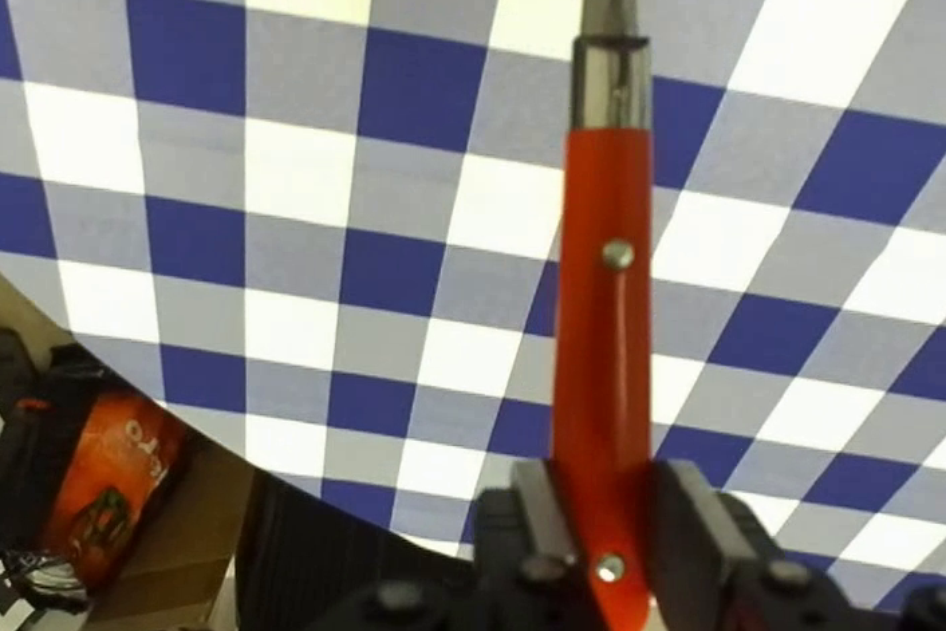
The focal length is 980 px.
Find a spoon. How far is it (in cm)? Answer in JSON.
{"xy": [607, 298], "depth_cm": 16.0}
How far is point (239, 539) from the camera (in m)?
1.480
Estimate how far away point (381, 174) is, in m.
0.373
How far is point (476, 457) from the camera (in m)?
0.502
